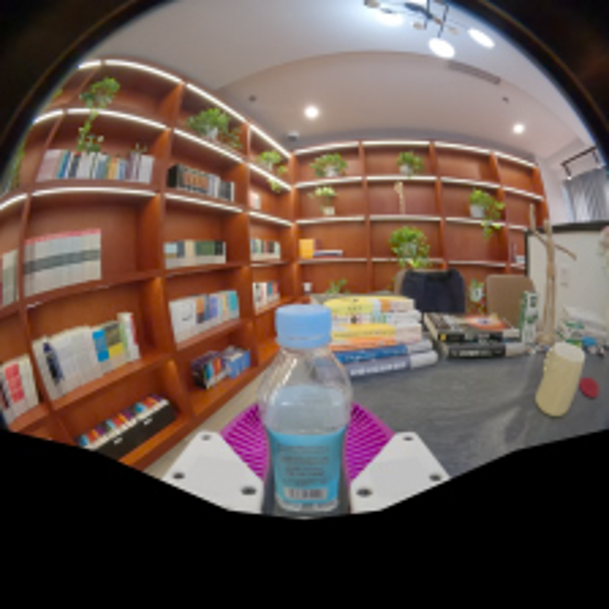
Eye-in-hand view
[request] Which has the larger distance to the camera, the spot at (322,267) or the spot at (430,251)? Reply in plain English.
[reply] Given the spot at (322,267) and the spot at (430,251), the farther one from the lens is the spot at (322,267).
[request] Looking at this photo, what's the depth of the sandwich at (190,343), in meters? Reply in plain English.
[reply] I can't answer that: there isn't a sandwich in the photo.
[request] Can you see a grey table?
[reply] yep
